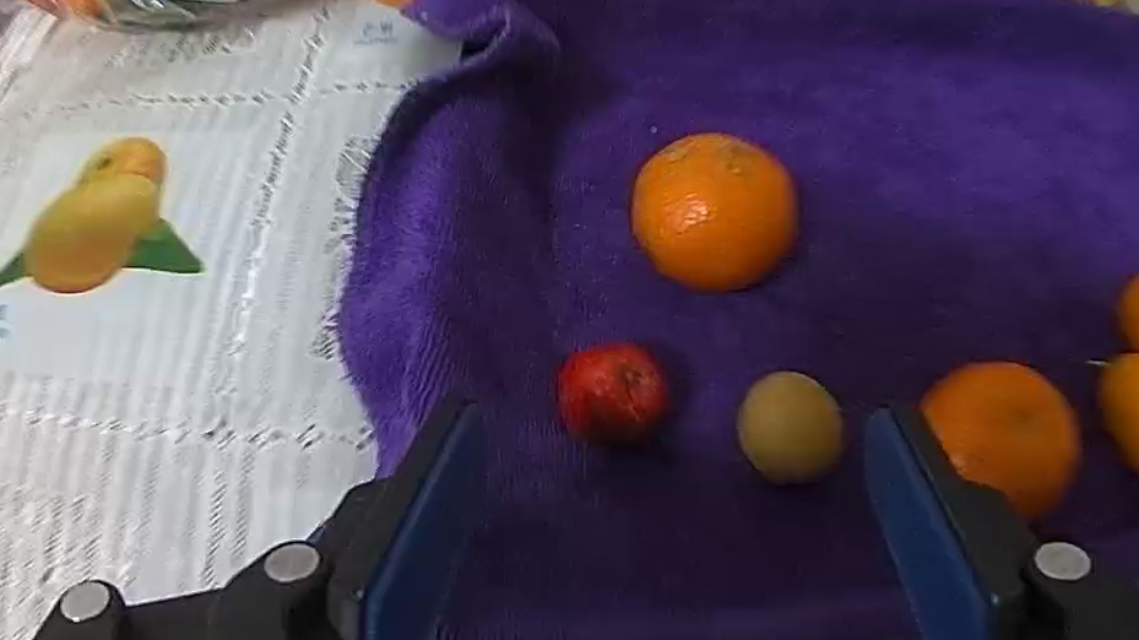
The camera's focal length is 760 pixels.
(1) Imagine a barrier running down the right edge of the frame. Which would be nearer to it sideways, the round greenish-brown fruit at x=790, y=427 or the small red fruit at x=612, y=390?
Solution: the round greenish-brown fruit
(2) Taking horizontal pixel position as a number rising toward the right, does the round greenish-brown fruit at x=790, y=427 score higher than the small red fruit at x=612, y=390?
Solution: yes
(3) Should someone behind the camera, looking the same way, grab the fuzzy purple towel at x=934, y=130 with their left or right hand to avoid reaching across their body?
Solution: right
